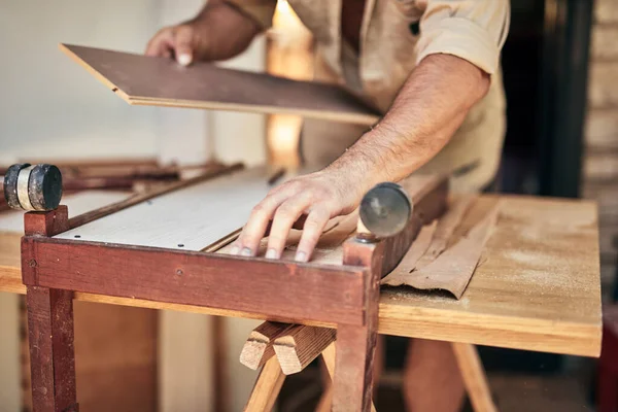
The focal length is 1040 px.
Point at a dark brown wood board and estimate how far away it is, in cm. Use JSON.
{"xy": [217, 88], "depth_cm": 168.2}
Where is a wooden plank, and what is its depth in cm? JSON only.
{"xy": [201, 280], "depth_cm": 124.2}
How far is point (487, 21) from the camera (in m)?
1.574
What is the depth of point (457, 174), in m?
2.276
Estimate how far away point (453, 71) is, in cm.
151.1
